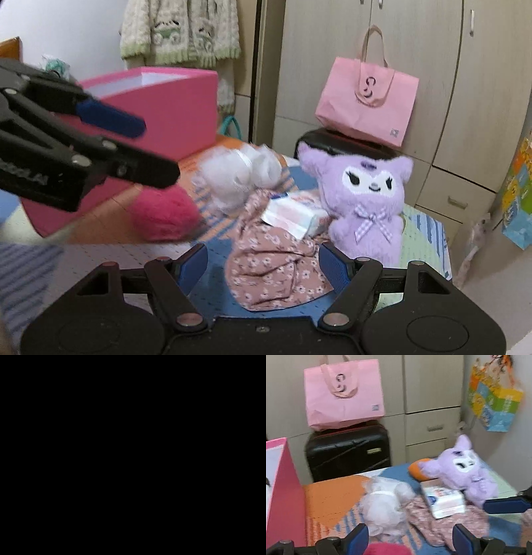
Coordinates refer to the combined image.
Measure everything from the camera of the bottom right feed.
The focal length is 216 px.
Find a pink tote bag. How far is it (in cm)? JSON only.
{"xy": [344, 393], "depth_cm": 79.0}
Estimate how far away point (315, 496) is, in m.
0.333
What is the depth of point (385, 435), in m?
0.867
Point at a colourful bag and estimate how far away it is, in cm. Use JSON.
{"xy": [495, 400], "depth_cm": 72.7}
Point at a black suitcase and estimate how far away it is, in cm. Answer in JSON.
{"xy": [347, 452], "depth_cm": 81.8}
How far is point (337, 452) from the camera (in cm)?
80.5
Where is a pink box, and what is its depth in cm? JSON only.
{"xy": [284, 489], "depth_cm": 21.2}
